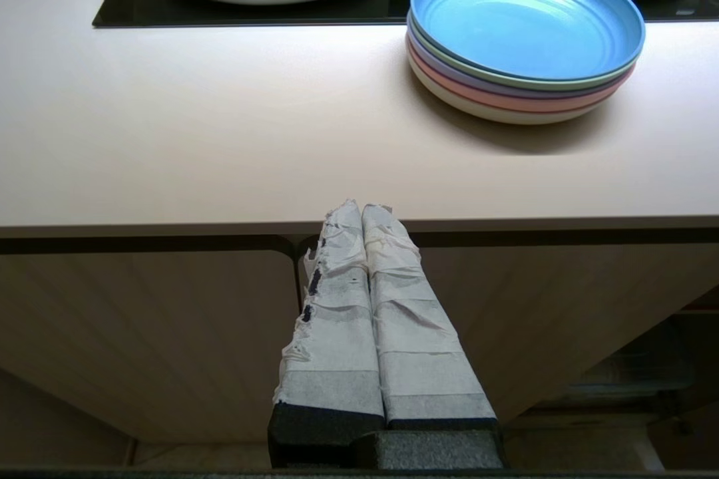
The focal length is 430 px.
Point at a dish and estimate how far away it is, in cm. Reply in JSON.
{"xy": [550, 40], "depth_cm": 40.1}
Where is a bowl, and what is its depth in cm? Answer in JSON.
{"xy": [538, 105], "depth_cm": 33.7}
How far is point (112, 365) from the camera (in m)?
0.571
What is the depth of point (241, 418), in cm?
83.2
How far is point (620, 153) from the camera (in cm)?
36.6
